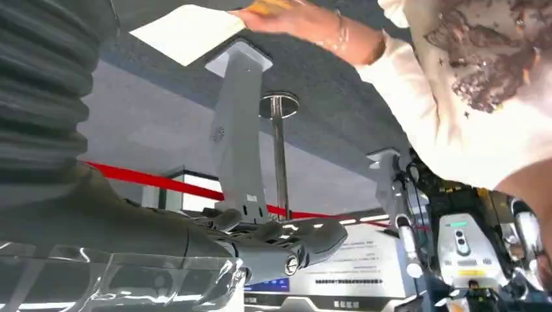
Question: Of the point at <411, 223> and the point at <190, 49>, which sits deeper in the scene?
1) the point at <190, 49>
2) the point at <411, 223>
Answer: 2)

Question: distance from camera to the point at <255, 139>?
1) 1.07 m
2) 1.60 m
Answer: 2)

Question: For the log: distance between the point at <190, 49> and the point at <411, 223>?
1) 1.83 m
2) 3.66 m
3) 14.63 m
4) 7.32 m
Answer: 1)

